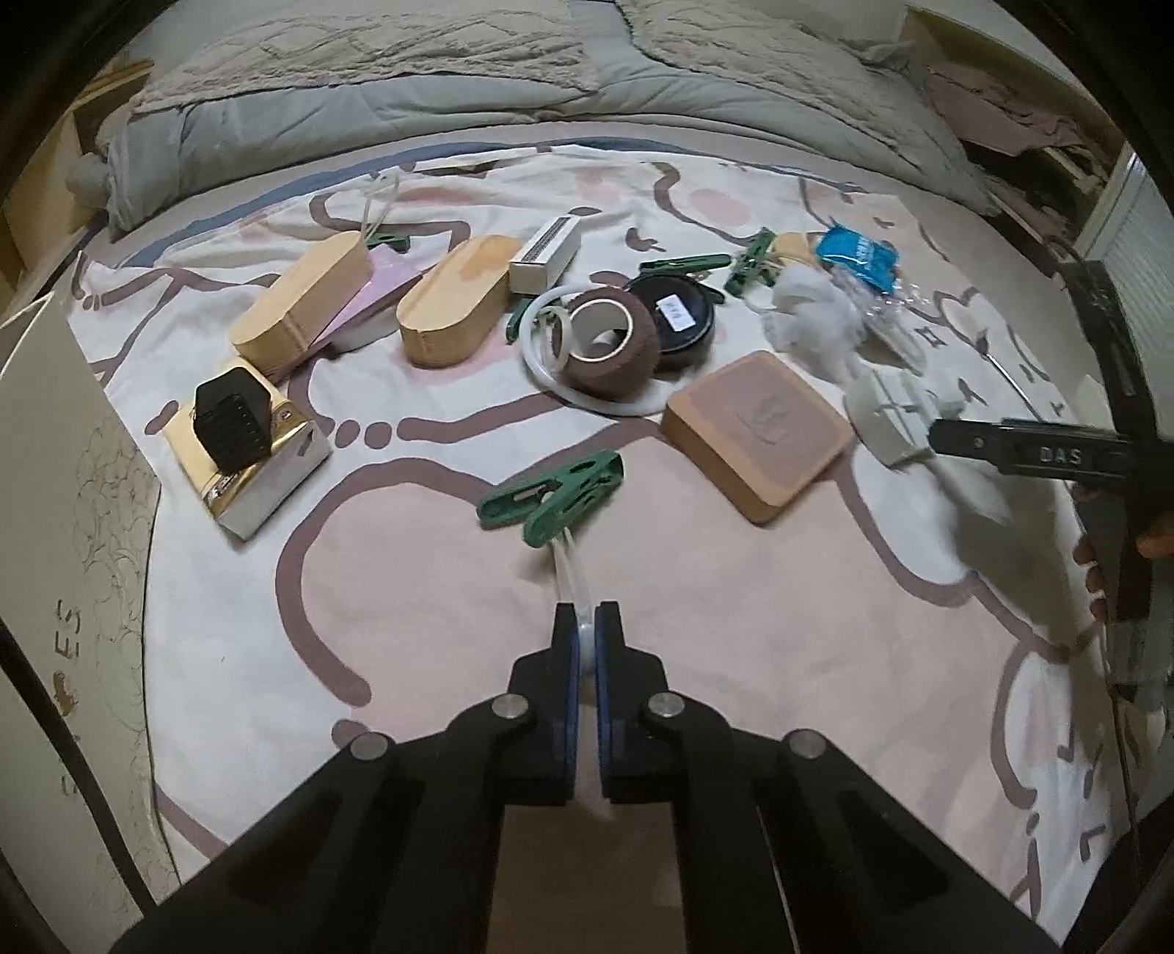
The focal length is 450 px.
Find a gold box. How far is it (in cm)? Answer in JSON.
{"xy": [265, 478], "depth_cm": 13.6}
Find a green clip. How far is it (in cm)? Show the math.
Pixel: (560, 494)
Edge pixels: (484, 528), (622, 482)
Size in the image = √((622 − 484)² + (528 − 482)²) = 145 px
Real size ≈ 5.1 cm
Depth = focal length × real size / size in the image = 450 × 5.1 / 145 = 15.8 cm
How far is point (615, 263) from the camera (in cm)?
23.5
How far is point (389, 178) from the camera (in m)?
0.24
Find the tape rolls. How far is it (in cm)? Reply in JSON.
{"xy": [639, 335], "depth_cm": 16.2}
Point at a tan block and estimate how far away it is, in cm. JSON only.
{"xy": [760, 434], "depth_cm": 16.8}
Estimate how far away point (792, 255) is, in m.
0.25
